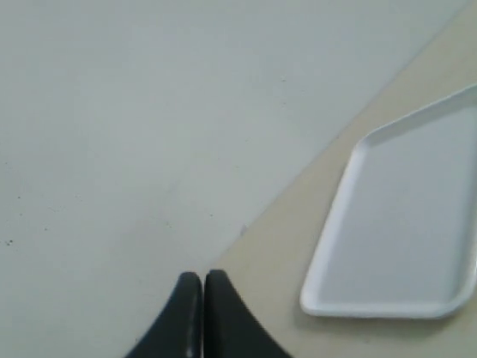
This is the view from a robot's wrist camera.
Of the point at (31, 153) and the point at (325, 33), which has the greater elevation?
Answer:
The point at (31, 153)
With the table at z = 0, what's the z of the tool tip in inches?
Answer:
9.0 inches
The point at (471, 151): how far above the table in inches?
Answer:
0.0 inches
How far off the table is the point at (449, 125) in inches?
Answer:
0.0 inches
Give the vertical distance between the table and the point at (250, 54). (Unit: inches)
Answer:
7.3 inches
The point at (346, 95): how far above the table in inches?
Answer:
1.5 inches
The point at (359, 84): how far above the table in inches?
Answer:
1.4 inches
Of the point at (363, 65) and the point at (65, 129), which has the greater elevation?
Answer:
The point at (65, 129)
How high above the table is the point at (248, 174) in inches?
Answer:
2.6 inches
